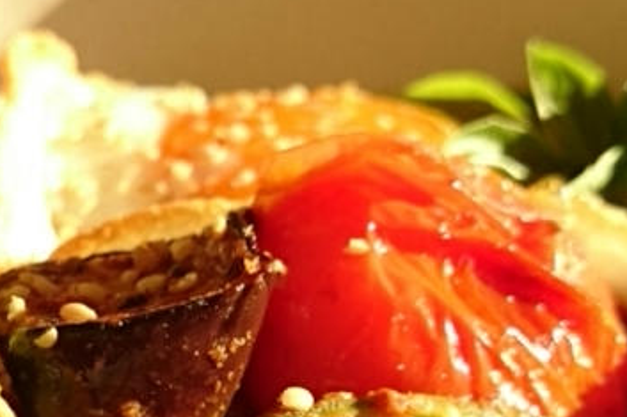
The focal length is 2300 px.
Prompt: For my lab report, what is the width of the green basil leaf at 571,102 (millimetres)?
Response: 9 mm

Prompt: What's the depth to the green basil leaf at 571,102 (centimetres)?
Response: 28 cm

